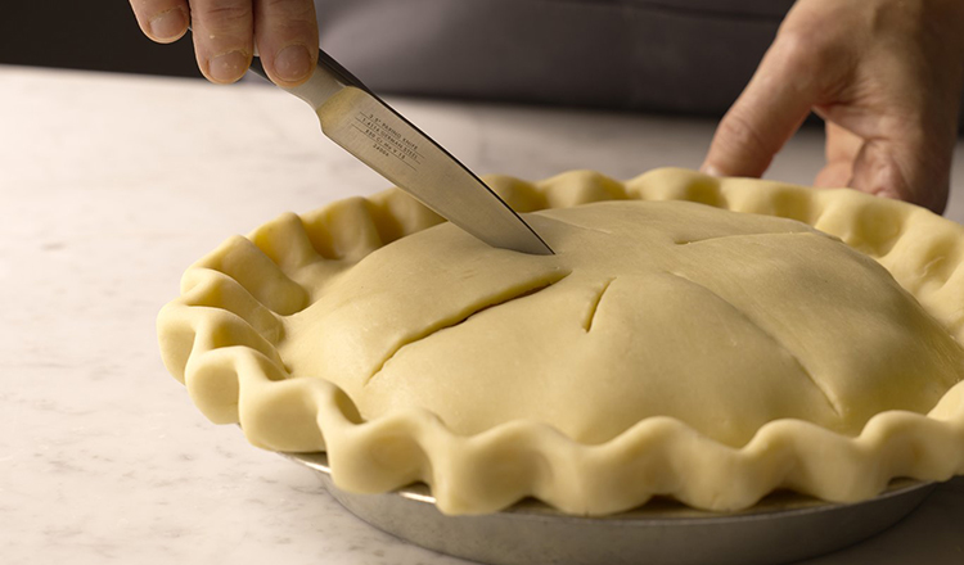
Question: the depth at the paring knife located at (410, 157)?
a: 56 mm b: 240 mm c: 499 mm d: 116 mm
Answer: c

